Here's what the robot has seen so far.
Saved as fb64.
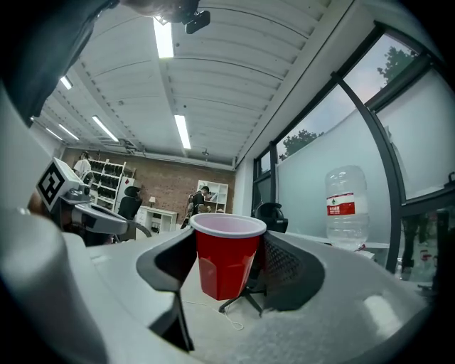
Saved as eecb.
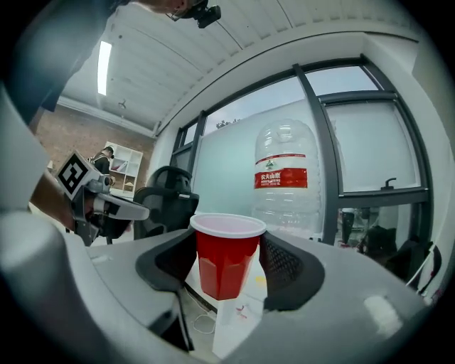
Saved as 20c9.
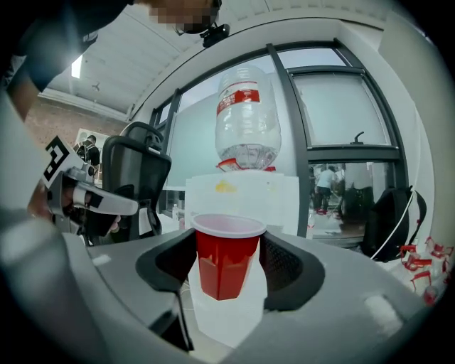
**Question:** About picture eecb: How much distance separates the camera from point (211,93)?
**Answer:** roughly 1.4 m

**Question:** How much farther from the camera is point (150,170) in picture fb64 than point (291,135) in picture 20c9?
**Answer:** 2.5 m

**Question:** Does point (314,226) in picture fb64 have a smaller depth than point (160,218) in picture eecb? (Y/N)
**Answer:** N

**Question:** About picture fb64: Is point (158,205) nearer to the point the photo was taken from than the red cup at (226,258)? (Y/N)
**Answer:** N

